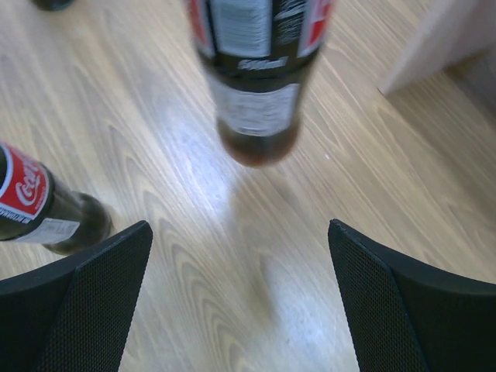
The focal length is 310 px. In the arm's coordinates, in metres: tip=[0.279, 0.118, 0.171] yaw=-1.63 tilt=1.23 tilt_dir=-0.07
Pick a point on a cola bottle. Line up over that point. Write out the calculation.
Cola bottle: pixel (257, 46)
Spot straight below the gripper: (236, 265)
Error right in the image ≈ 0.007 m
Error up in the image ≈ 0.056 m
Image right, in the arm's axes = (cos(yaw), sin(yaw)) = (cos(-1.63), sin(-1.63)) = (-0.059, -0.998)
Image up, in the arm's axes = (-sin(yaw), cos(yaw)) = (0.998, -0.059)
Move = error right * image right + error up * image up = 0.007 * (-0.059, -0.998) + 0.056 * (0.998, -0.059) = (0.055, -0.010) m
New position = tip + move = (0.279, 0.118) + (0.055, -0.010) = (0.334, 0.108) m
Length of the move = sqrt(0.055^2 + (-0.010)^2) = 0.056 m
Lined up before the move (within 0.02 m)? 0.056 >= 0.02, so no
